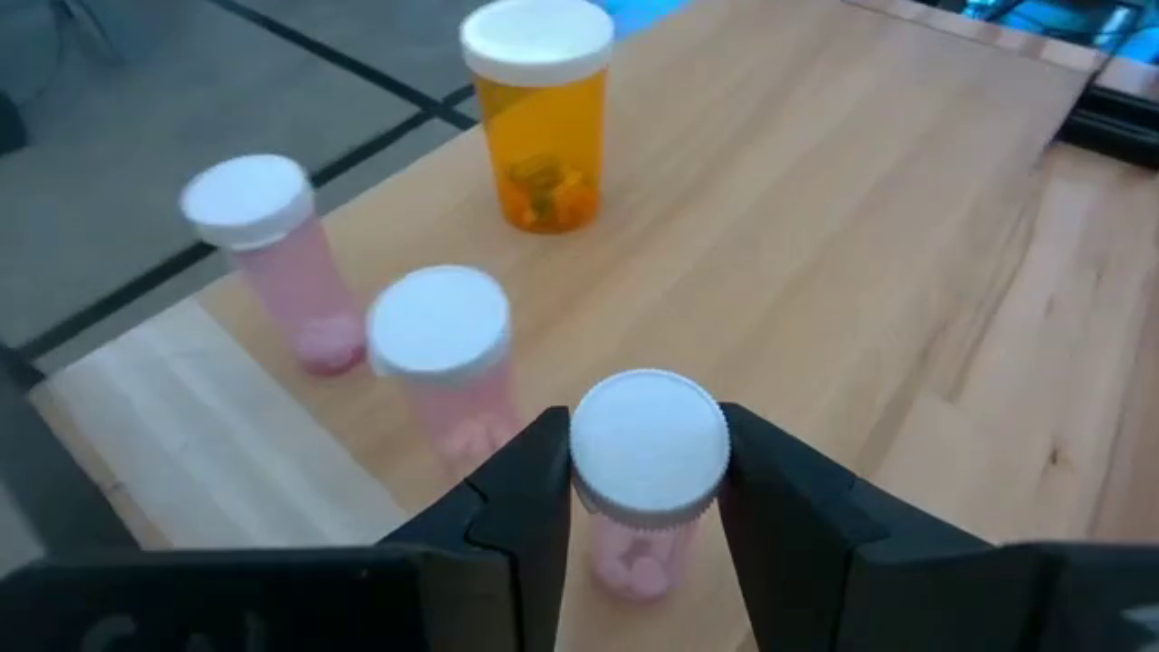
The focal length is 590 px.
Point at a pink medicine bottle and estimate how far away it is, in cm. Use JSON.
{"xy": [649, 426], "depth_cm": 9.6}
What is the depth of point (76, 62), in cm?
226.4
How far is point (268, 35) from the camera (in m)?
2.415
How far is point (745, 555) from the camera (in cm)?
8.8
